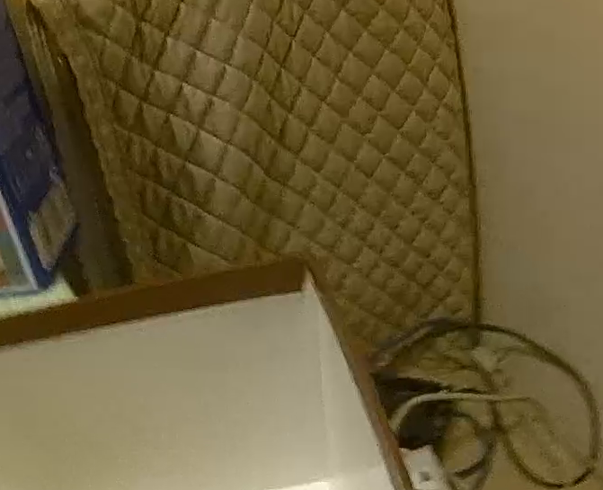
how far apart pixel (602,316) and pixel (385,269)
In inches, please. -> About 9.6 in.
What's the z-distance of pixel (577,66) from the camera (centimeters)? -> About 58.6 cm.
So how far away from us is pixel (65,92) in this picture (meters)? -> About 0.506 m.
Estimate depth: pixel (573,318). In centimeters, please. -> About 69.8 cm.
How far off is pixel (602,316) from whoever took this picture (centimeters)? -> About 65.9 cm.
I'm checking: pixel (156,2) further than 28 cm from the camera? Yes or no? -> Yes.
